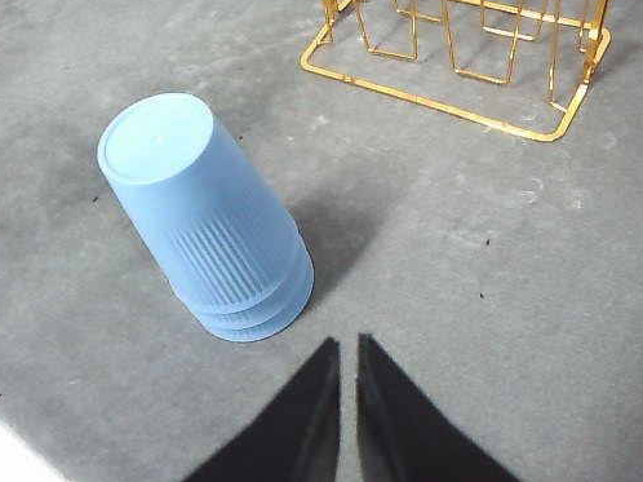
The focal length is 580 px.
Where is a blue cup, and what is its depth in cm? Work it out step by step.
Location: (225, 243)
Endpoints: (151, 251), (265, 181)
Span in the image = sqrt((265 - 151)^2 + (251 - 181)^2) = 134 px
True span ≈ 6.9 cm
Distance from the camera = focal length * true span / span in the image = 580 * 6.9 / 134 = 29.9 cm
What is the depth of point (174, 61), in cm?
54.1
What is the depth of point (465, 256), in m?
0.378
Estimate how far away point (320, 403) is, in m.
0.092
